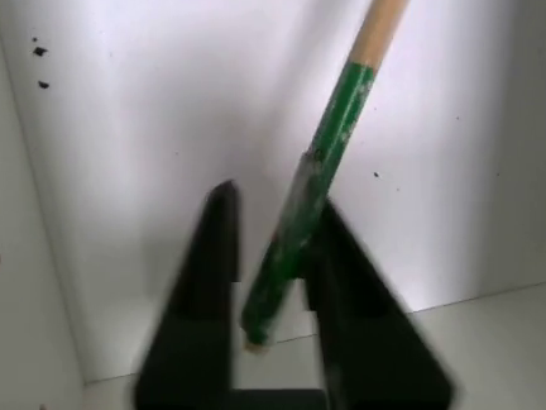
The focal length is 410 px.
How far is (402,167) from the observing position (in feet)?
0.707

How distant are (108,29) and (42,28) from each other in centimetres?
2.5

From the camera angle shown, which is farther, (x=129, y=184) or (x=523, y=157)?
(x=523, y=157)

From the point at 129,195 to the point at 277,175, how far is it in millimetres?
69

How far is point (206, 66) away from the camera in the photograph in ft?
0.567

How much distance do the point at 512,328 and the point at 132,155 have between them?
21.7cm

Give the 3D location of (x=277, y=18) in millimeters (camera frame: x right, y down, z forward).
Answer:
(1, -79, 175)

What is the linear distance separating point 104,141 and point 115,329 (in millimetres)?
95

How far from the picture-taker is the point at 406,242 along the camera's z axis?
230 millimetres

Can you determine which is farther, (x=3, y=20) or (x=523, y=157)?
(x=523, y=157)

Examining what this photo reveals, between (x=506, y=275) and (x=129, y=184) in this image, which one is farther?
(x=506, y=275)

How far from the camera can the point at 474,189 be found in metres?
0.232

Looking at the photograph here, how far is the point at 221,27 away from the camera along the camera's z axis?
17.0 cm

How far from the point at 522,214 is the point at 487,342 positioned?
0.076 meters

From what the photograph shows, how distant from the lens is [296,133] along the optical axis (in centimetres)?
19.2

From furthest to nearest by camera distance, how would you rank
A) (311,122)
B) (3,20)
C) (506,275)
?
1. (506,275)
2. (311,122)
3. (3,20)

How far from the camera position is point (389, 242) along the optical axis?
0.227 m

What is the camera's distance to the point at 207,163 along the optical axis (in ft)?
0.610

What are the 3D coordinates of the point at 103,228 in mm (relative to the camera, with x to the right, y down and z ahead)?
(-79, 11, 184)

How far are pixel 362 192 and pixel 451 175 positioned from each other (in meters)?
0.052

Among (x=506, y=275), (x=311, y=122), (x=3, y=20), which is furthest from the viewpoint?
(x=506, y=275)

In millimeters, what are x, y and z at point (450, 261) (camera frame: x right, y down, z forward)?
(100, 32, 242)

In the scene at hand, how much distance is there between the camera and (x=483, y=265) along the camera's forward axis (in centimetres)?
24.9
